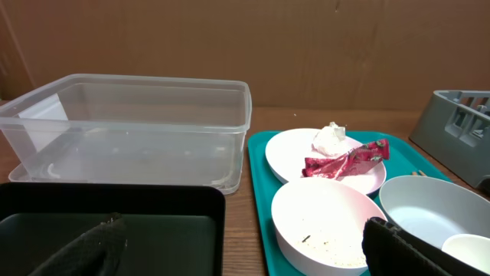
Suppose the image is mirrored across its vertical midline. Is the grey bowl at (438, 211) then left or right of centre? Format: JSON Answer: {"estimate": "left"}
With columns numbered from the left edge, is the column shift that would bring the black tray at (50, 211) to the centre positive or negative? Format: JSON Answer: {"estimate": "positive"}
